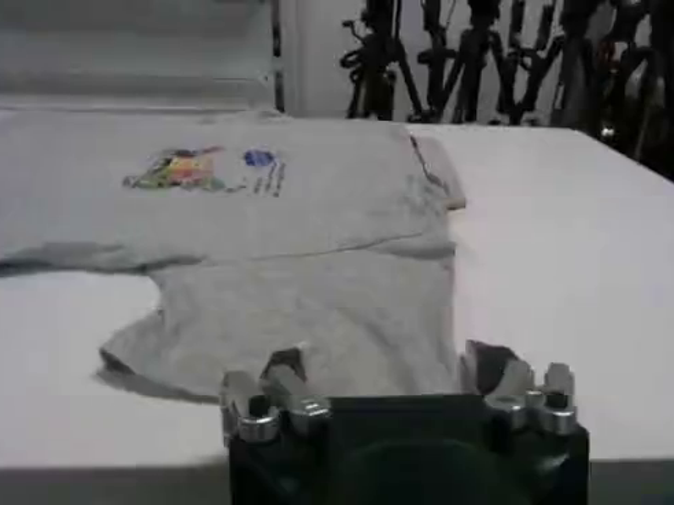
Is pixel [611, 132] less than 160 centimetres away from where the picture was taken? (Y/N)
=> Y
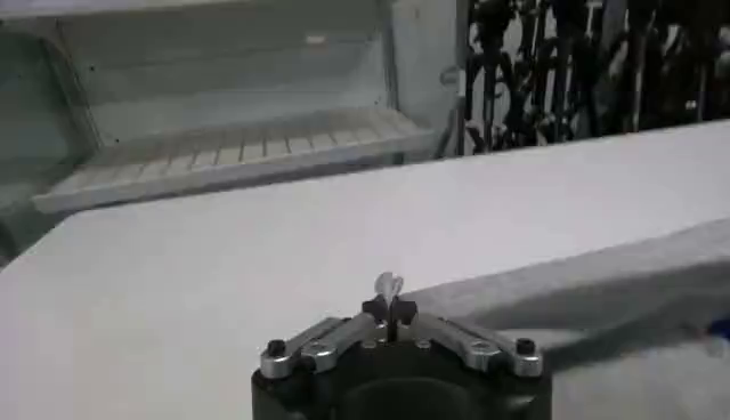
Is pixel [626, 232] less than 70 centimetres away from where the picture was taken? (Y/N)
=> Y
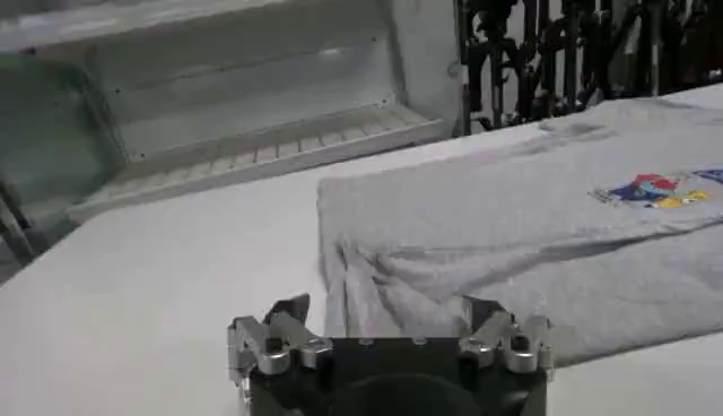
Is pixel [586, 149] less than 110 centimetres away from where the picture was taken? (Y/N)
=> Y
